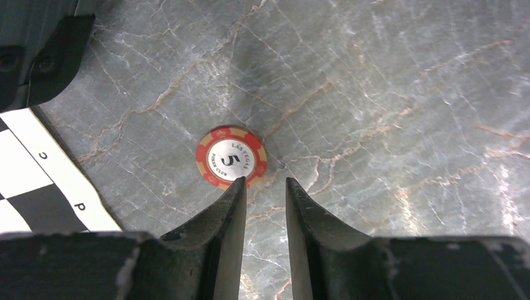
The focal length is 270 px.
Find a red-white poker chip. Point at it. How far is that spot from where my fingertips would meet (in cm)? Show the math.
Where the fingertips would meet: pixel (265, 184), depth ≈ 14.9 cm
Red-white poker chip: pixel (230, 156), depth ≈ 15.1 cm
Ahead = object depth − fingertip depth = 15.1 − 14.9 = 0.2 cm
Right of the fingertips ≈ -1.9 cm
Down from the fingertips ≈ -1.5 cm
Total distance = √(ahead² + right² + down²) = √(0.2² + (-1.9)² + (-1.5)²) = 2.4 cm
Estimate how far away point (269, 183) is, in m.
0.161
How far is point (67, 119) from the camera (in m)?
0.145
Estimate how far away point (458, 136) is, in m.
0.146
